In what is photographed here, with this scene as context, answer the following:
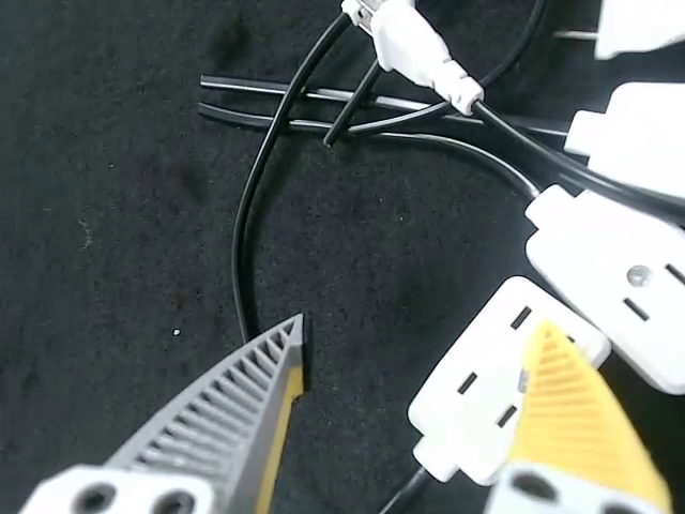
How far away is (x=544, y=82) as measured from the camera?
0.506ft

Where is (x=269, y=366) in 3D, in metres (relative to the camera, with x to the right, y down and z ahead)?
(-0.014, 0.025, 0.107)

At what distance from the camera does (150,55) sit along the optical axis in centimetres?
20.9

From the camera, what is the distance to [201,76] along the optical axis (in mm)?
198

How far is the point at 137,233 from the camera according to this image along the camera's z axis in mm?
199

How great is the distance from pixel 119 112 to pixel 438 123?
137 mm

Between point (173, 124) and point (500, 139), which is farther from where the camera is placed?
point (173, 124)

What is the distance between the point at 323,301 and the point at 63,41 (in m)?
0.178

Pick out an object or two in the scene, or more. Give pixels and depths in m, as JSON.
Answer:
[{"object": "white plastic outlet socket block", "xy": [488, 376], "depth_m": 0.134}]

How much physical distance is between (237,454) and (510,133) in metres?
0.112

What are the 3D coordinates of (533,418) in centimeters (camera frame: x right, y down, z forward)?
(4.1, 3.4, 9.9)

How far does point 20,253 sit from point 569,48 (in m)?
0.232

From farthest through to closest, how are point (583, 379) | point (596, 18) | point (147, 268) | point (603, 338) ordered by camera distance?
point (147, 268) → point (596, 18) → point (603, 338) → point (583, 379)

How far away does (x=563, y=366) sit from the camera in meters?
0.110

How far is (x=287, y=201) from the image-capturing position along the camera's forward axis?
0.584ft

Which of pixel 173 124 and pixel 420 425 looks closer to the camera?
pixel 420 425

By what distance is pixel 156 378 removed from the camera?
0.187m

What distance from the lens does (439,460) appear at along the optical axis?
0.443 ft
